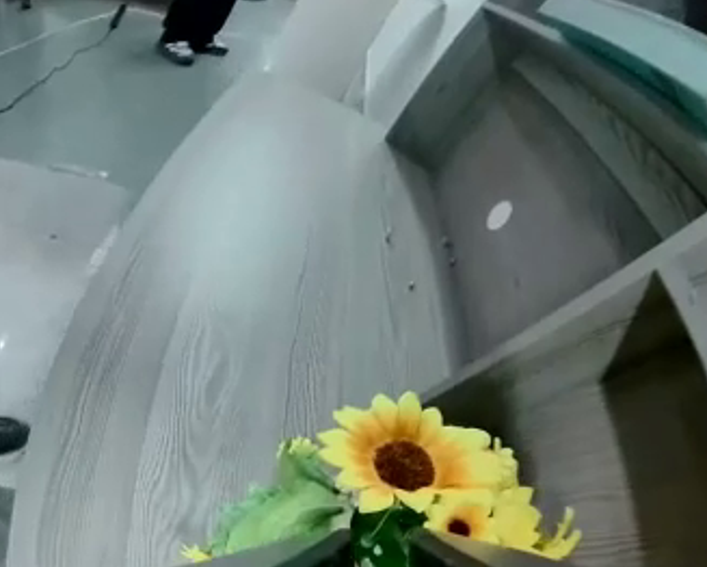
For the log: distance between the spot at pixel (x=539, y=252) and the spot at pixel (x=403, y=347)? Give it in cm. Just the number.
20
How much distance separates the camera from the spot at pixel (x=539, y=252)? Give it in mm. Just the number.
357
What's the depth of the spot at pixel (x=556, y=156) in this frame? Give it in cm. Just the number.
38
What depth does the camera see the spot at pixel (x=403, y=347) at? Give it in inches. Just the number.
13
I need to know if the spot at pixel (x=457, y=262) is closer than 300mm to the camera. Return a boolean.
False
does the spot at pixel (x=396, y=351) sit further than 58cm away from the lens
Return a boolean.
False
